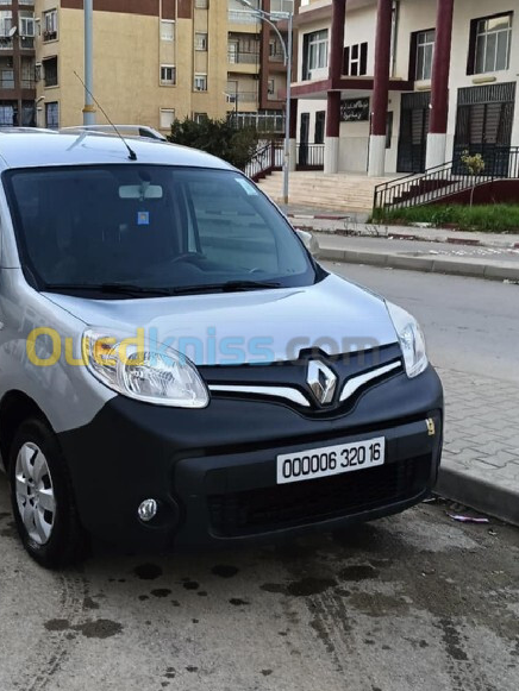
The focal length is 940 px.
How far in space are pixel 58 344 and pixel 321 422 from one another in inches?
42.6

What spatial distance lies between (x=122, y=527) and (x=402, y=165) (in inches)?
1312

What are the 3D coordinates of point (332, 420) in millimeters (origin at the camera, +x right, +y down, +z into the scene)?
(282, 290, 3671)

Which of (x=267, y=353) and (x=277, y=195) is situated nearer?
(x=267, y=353)

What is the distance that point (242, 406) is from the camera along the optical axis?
11.6 ft

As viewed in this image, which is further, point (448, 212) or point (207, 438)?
point (448, 212)

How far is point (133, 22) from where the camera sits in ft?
201

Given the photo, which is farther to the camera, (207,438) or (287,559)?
(287,559)

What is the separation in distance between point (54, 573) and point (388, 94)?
3291 cm

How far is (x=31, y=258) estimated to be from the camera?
418 centimetres

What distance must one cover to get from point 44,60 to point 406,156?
1387 inches

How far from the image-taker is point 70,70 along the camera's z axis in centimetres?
5963

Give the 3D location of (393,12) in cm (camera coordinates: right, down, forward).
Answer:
(491, -1230, 3510)

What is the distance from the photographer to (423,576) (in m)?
4.10

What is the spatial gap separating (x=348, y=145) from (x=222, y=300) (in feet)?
113

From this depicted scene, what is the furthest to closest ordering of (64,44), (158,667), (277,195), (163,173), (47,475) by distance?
1. (64,44)
2. (277,195)
3. (163,173)
4. (47,475)
5. (158,667)

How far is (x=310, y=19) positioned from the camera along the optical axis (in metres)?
41.1

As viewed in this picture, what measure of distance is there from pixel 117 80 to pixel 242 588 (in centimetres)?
6113

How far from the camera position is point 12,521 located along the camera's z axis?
4.55 metres

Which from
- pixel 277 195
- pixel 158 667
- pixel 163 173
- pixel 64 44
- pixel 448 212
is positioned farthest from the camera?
pixel 64 44

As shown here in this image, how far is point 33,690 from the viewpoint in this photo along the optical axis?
309cm

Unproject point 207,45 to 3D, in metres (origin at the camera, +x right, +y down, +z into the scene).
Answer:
(-3.66, -21.08, 66.06)

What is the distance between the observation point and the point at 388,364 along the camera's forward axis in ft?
13.1
